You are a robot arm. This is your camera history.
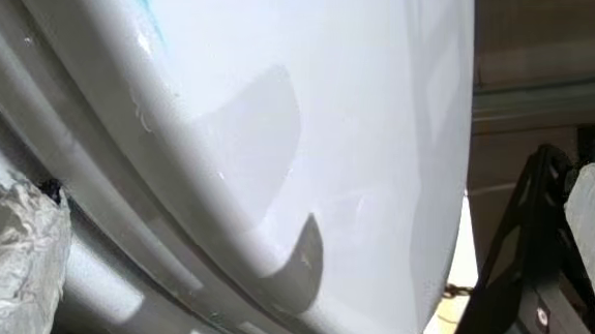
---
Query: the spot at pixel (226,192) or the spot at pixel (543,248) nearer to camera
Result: spot at pixel (226,192)
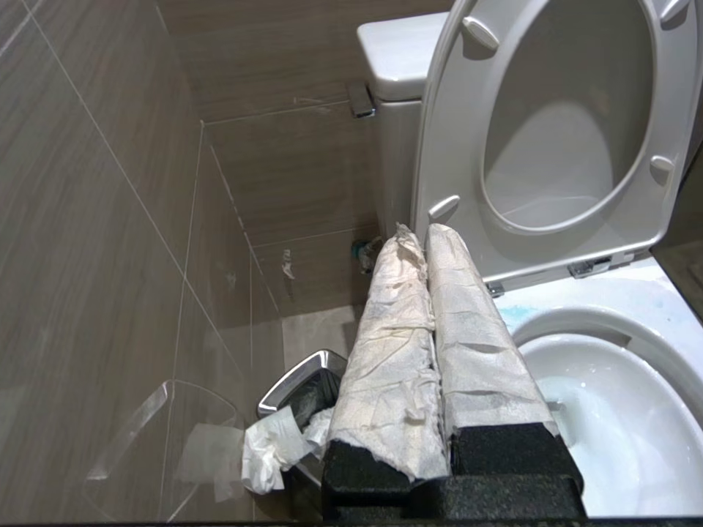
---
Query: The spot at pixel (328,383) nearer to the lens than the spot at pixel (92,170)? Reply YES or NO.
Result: NO
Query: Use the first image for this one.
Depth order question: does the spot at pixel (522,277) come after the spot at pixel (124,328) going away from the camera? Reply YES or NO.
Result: YES
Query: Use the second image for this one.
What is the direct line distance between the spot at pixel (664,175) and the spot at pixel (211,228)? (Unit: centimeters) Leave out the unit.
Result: 66.8
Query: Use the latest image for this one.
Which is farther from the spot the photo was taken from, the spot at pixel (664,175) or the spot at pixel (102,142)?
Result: spot at pixel (664,175)
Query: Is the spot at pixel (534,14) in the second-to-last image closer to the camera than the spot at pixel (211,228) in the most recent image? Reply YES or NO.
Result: NO
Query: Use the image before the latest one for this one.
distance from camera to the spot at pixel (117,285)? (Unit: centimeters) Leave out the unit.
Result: 13.8
